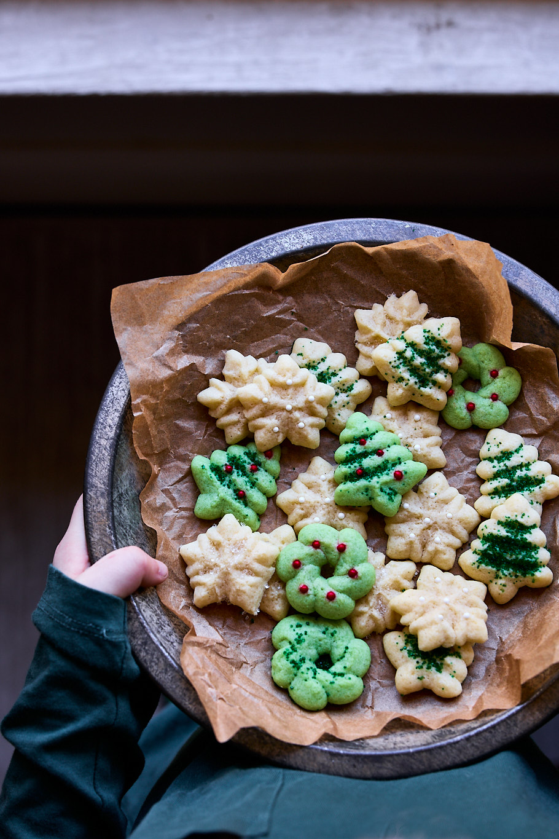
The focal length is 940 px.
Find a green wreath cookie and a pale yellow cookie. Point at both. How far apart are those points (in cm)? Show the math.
Green wreath cookie: at (312, 563), depth ≈ 38.4 cm
Pale yellow cookie: at (508, 551), depth ≈ 38.5 cm
Gap in the image plane ≈ 8.1 cm
Depth gap = 38.5 − 38.4 = 0.1 cm
Straight-line distance = √(gap in the image plane² + depth gap²) = √(8.1² + 0.1²) = 8.1 cm
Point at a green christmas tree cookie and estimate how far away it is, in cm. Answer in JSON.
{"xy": [373, 466], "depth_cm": 38.8}
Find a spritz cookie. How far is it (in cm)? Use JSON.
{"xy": [430, 523], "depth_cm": 39.3}
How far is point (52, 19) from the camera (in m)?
0.430
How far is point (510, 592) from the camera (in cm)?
38.5
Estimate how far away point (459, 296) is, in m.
0.395
